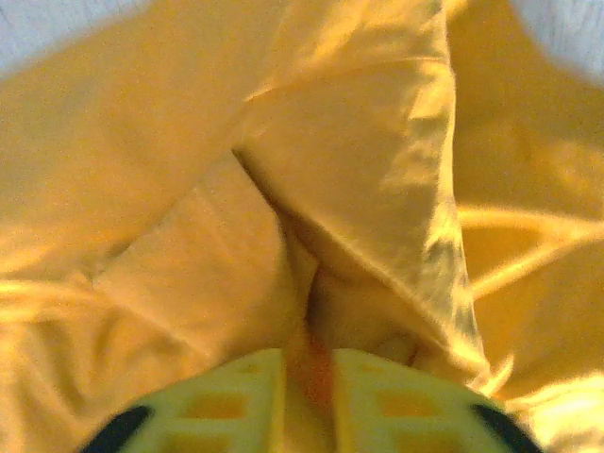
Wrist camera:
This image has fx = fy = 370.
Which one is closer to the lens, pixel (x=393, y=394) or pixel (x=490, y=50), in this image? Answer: pixel (x=393, y=394)
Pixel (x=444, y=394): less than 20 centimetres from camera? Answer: Yes
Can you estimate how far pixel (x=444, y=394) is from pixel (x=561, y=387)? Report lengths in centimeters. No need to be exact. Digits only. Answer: 12
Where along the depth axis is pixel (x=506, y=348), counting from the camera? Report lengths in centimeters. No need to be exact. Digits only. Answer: 16
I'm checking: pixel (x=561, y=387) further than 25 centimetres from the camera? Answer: No
